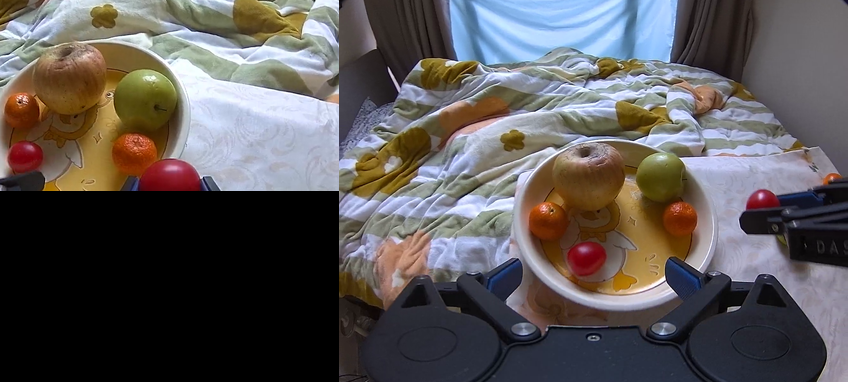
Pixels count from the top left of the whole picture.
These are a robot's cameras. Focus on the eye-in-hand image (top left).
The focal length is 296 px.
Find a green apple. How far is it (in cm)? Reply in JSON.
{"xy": [145, 104], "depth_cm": 23.7}
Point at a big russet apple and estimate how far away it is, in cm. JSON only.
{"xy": [70, 78], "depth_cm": 23.6}
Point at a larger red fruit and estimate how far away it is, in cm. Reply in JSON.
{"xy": [170, 187], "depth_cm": 13.4}
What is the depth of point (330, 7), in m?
0.589
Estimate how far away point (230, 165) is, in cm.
24.9
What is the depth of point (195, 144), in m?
0.262
